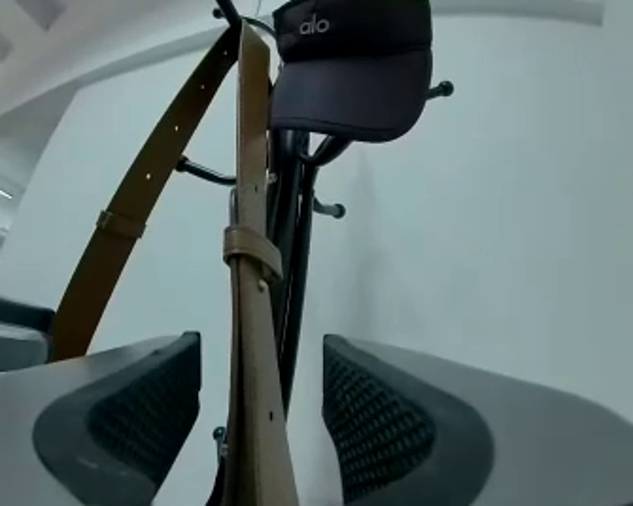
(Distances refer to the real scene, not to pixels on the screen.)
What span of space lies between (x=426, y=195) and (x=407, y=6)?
42.1cm

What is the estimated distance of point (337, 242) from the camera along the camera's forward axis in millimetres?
567

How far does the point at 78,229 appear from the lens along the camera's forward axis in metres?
0.691

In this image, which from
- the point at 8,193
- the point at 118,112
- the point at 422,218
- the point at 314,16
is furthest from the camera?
the point at 8,193

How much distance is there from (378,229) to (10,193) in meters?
4.785

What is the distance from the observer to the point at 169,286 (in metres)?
0.589

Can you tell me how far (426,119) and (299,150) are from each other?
480mm

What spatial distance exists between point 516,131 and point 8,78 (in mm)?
3731

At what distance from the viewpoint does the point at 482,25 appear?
0.670 meters

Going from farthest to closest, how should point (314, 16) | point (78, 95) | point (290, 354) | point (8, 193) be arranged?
1. point (8, 193)
2. point (78, 95)
3. point (290, 354)
4. point (314, 16)

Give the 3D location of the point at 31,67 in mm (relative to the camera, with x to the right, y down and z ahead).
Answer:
(-2320, -1459, 1282)

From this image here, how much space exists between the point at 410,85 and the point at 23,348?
0.322 m

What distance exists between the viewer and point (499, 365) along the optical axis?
0.462 metres

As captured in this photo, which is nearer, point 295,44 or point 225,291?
point 295,44

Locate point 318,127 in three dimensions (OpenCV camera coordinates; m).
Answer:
(0.004, -0.085, 0.184)

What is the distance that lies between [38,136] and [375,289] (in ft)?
8.259

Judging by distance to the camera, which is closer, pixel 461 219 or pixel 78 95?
pixel 461 219

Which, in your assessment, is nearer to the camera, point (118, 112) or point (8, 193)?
point (118, 112)

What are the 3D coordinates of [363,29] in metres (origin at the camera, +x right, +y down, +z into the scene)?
(0.043, -0.162, 0.174)

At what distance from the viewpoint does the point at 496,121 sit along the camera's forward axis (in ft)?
1.913

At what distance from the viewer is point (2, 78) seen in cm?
147.4

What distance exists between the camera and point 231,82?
754 millimetres

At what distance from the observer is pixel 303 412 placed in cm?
48.8
